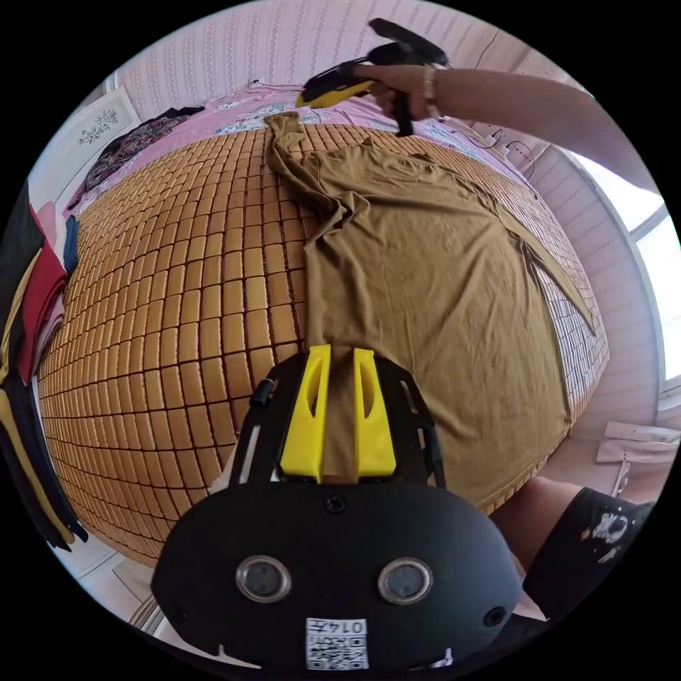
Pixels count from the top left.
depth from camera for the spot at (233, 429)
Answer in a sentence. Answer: I'd estimate 142 mm.
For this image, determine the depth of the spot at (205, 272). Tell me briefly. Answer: 167 mm, roughly.
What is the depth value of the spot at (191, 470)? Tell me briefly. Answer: 125 mm.
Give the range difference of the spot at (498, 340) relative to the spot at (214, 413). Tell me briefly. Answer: 51 mm farther.
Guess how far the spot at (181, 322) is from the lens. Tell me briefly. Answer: 151 mm.
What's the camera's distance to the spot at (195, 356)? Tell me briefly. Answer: 147 mm.
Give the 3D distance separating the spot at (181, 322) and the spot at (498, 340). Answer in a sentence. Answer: That's roughly 336 mm.
